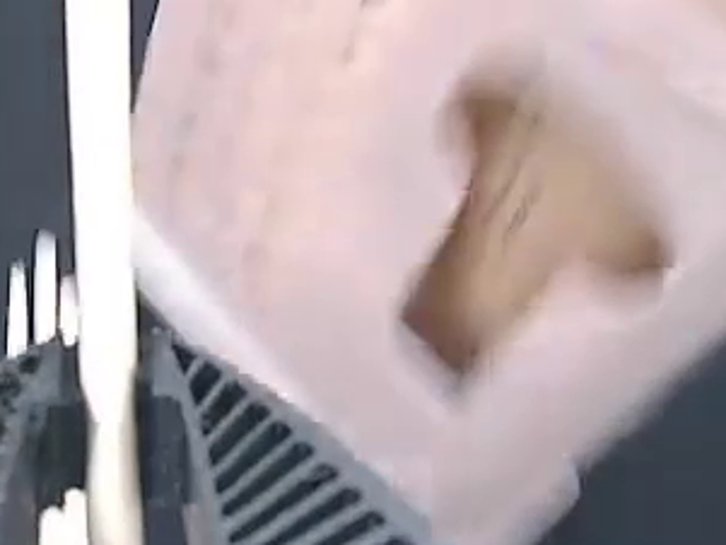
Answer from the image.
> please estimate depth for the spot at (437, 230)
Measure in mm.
around 222 mm
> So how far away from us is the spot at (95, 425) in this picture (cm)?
around 12.8 cm
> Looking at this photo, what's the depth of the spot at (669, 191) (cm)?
around 18.3 cm
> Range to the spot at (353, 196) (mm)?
around 234 mm
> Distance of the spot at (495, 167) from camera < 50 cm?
yes
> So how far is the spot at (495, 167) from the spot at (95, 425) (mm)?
around 102 mm
